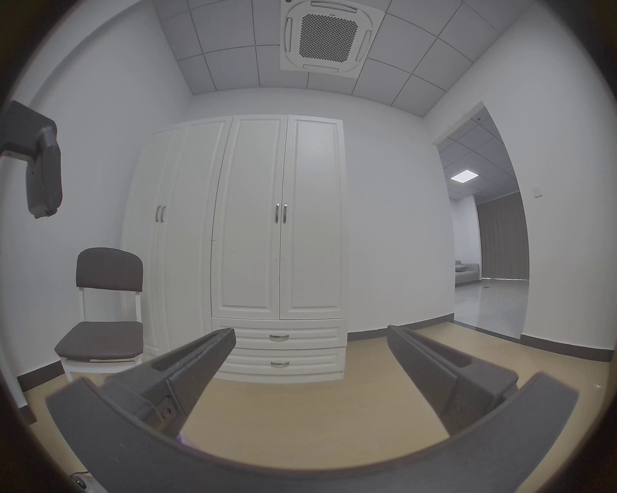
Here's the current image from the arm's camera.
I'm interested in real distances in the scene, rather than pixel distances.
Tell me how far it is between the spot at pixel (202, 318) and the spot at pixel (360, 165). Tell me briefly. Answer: 1.91 meters or so.
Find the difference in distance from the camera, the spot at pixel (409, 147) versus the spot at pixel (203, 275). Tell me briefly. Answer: Roughly 0.90 meters.
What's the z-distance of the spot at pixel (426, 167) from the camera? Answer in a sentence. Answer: I'd estimate 1.76 meters.
